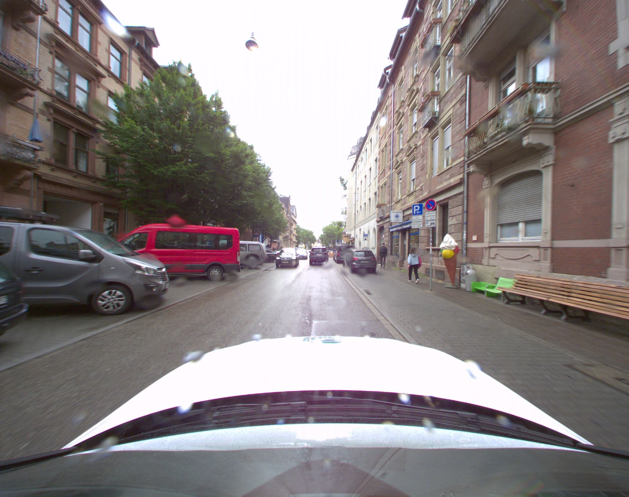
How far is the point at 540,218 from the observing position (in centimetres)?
607

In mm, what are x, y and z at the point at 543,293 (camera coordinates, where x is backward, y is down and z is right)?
(-5581, 1082, 5329)

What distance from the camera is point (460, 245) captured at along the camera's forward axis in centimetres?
929

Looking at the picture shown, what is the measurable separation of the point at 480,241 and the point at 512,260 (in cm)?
159

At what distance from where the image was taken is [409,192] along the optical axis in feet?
49.5

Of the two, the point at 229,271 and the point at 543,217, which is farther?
the point at 229,271

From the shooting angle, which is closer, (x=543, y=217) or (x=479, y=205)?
(x=543, y=217)

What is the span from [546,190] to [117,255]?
34.2 ft

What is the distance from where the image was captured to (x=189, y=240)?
10.2 metres

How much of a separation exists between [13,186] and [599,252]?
20.4 m

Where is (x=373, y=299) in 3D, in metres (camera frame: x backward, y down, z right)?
(-6.97, 1.54, 1.62)

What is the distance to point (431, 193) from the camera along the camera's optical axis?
1147cm

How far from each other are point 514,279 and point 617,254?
93.5 inches

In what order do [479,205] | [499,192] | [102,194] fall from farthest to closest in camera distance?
1. [102,194]
2. [479,205]
3. [499,192]

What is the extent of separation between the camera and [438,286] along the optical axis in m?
9.19

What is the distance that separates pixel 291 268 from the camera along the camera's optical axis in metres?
18.7

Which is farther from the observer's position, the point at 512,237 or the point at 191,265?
the point at 191,265

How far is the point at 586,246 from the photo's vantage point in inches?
198

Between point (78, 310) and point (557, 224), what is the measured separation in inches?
455

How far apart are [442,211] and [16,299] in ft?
43.1

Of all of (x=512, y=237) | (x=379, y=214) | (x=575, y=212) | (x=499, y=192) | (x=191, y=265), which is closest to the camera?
(x=575, y=212)

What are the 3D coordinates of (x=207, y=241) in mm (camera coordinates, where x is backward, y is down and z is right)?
(-10672, -265, -5040)

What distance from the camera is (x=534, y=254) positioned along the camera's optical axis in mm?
6235
